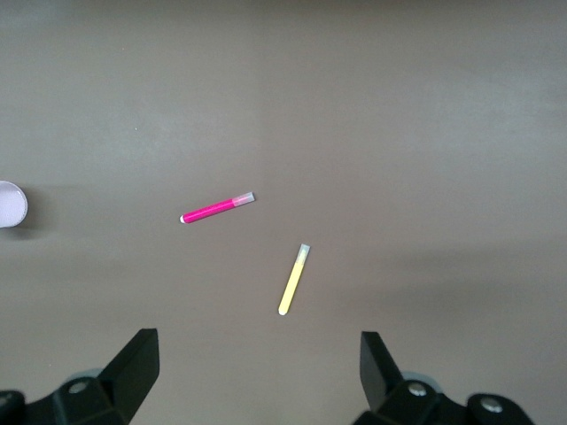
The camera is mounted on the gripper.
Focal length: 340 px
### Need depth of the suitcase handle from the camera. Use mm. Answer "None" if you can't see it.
None

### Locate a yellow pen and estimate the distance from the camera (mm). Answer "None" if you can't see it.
(294, 280), 609 millimetres

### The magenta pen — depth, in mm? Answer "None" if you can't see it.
600 millimetres

